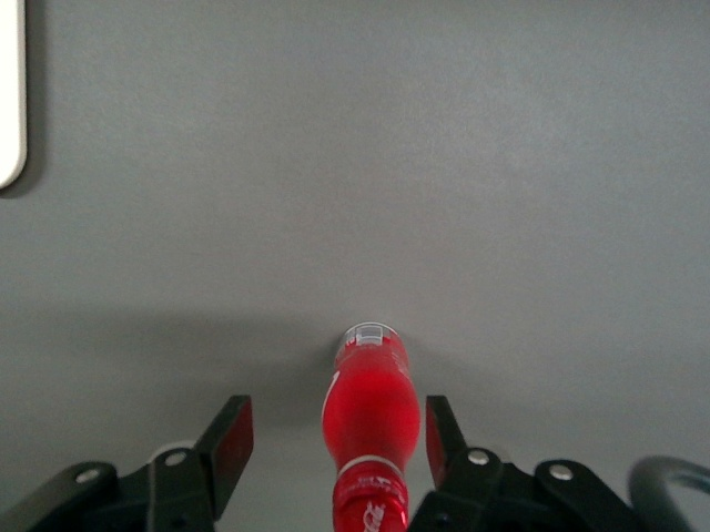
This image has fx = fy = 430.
* **measured depth of the spot at pixel 627,313:** 32.7 cm
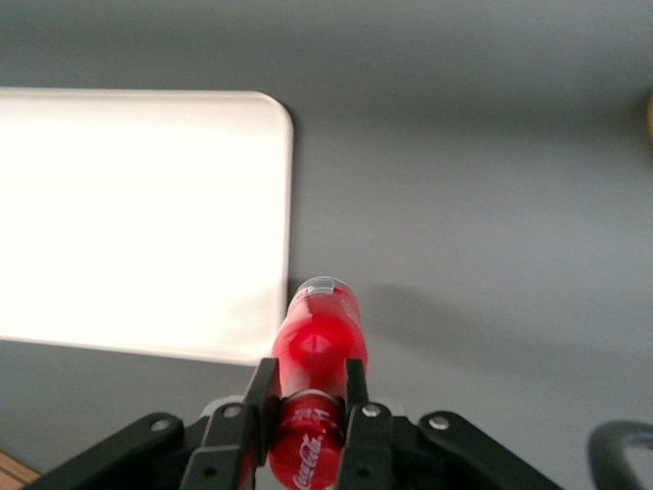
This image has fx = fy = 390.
* **measured depth of the tray @ 133,214:** 40.5 cm
